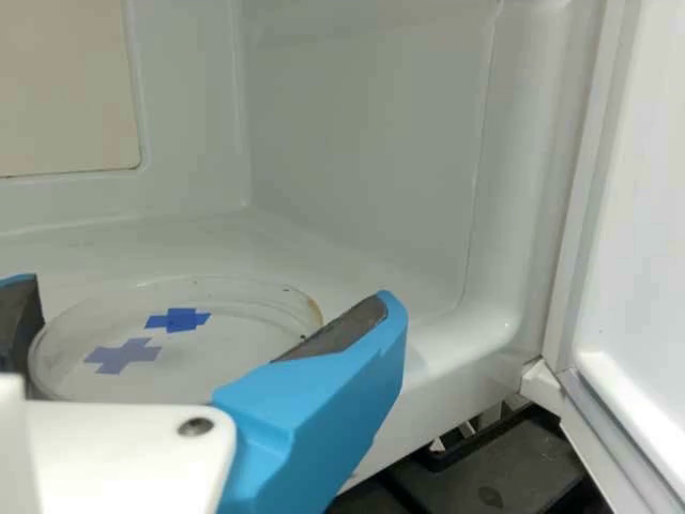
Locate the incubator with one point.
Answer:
[412, 379]

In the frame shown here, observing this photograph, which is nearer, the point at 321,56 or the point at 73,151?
the point at 321,56

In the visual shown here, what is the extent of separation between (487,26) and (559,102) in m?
0.047

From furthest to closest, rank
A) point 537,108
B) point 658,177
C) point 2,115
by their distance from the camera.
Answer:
point 2,115 > point 537,108 > point 658,177

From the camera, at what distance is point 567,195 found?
0.609 ft

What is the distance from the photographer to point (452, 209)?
0.226 metres

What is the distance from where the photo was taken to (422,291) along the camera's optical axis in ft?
0.807

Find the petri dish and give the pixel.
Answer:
[231,359]

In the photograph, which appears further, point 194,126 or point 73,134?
point 194,126

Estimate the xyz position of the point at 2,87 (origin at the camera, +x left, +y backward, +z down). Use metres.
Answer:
(0.225, -0.308, -0.111)

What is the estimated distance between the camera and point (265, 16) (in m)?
0.339

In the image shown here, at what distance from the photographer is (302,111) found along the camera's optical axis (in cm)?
32.5

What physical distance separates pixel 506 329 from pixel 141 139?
11.94 inches

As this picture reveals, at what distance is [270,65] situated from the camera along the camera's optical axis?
0.348 m

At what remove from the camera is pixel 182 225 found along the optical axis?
365mm

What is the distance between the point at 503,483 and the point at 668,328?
0.306ft

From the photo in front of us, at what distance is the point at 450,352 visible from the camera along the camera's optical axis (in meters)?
0.197

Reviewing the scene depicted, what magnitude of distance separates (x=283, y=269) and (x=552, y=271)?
15.1cm

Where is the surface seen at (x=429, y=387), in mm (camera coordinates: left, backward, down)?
(-33, -187, 52)
